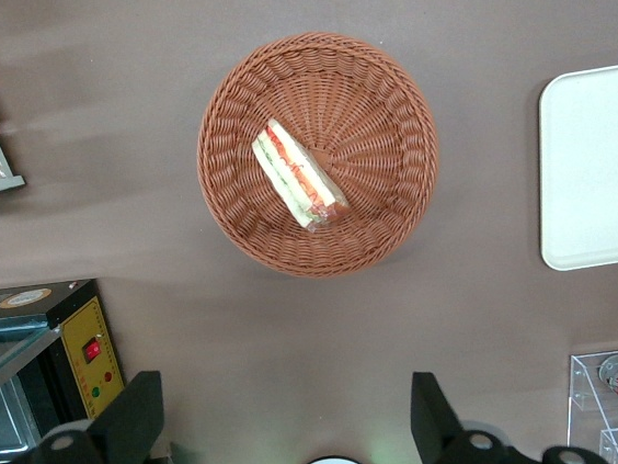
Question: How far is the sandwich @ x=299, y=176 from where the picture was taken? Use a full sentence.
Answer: The sandwich @ x=299, y=176 appears at a camera distance of 0.479 metres.

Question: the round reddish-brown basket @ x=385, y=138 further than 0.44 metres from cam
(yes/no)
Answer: Yes

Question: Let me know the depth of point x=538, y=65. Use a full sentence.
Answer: Point x=538, y=65 sits 0.530 metres from the camera.

